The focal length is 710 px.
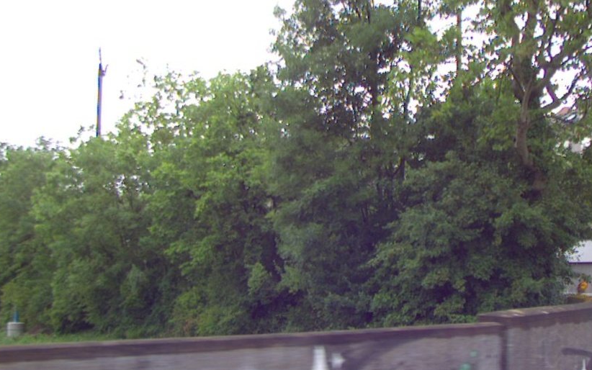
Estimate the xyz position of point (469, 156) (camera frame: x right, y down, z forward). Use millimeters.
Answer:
(4433, -681, 18446)

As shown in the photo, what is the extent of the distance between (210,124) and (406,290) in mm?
13209

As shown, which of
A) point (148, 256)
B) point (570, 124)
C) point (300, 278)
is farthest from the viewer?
point (148, 256)

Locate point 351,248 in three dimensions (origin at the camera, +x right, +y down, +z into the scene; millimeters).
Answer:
(1633, 1818, 21066)

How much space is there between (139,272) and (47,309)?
51.1 feet

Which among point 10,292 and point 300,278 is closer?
point 300,278

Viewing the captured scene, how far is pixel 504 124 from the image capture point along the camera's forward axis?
630 inches

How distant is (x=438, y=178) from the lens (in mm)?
15770

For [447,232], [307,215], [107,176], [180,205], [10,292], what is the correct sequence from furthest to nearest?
[10,292], [107,176], [180,205], [307,215], [447,232]

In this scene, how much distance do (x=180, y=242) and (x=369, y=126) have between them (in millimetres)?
13577

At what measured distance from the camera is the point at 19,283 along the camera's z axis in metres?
56.6

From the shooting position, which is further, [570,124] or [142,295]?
[142,295]

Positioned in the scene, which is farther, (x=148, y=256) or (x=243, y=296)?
(x=148, y=256)

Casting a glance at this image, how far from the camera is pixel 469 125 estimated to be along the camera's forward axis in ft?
58.8

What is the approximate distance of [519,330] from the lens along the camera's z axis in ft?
21.1

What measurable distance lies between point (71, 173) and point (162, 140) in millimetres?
5270

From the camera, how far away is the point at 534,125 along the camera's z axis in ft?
55.2

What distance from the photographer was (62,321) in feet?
155

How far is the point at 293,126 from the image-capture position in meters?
20.7

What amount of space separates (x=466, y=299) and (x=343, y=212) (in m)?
4.15

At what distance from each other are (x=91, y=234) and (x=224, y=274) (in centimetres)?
947

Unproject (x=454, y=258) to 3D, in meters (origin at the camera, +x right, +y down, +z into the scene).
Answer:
(3.52, 1.57, 15.79)

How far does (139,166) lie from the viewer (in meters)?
40.0
